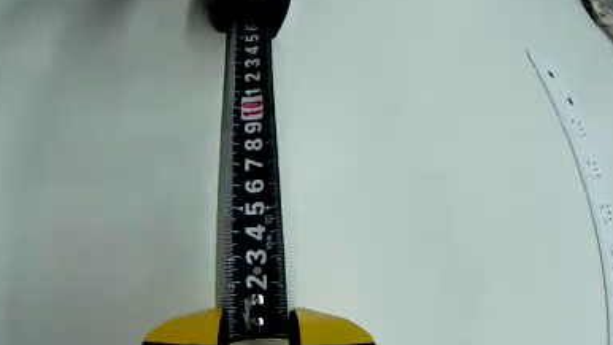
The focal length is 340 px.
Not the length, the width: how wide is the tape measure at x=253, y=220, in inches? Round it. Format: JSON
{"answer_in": 1}
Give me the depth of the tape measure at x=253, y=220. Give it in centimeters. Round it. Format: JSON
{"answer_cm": 13}
